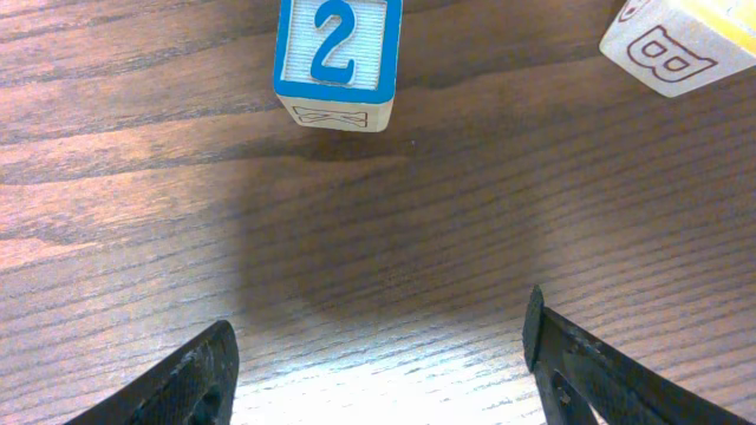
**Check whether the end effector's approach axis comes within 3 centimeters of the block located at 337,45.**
No

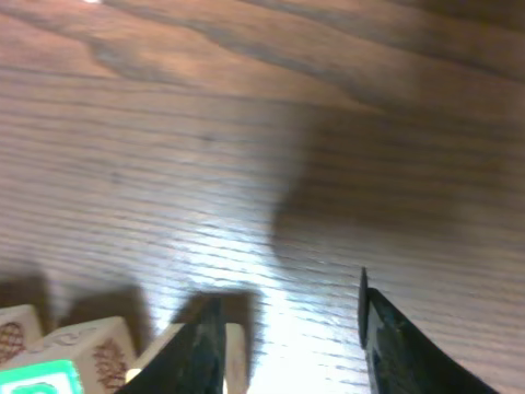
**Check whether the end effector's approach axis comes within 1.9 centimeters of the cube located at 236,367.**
No

